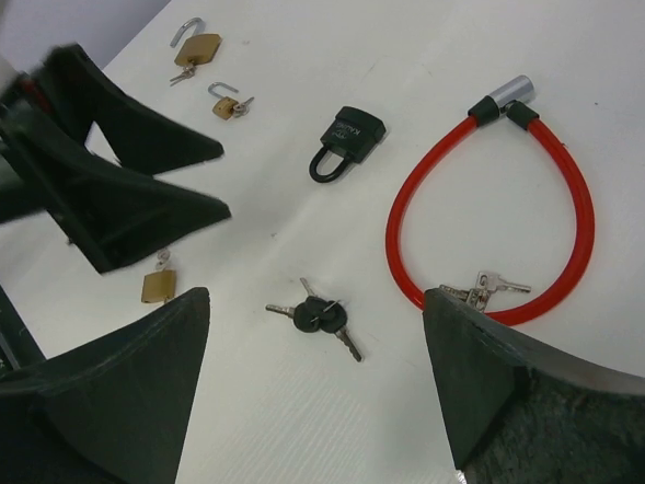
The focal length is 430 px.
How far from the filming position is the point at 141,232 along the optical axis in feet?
0.858

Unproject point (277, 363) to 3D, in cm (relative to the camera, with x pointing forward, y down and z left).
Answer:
(38.2, 10.8, 4.0)

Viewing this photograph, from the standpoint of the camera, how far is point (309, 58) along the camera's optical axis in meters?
0.575

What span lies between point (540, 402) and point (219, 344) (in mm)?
374

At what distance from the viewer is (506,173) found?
393 millimetres

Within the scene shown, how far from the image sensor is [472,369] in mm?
101

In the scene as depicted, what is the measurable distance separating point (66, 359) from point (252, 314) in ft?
1.095

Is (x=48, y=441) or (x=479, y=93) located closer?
(x=48, y=441)

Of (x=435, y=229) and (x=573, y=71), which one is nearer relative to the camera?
(x=435, y=229)

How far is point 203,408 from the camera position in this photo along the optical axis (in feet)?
1.265

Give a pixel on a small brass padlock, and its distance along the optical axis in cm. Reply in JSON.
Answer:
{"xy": [226, 106], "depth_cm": 57.1}

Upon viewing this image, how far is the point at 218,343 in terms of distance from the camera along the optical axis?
1.356 ft

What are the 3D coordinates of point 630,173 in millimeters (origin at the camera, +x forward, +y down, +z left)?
(354, -57, -255)

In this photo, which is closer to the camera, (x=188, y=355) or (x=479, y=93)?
(x=188, y=355)

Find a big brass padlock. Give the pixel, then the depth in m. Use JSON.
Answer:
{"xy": [196, 47], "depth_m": 0.671}

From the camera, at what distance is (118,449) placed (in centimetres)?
8.2

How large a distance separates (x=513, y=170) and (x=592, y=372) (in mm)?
351

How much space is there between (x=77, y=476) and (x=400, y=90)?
19.17 inches

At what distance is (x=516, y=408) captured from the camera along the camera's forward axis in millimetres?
79
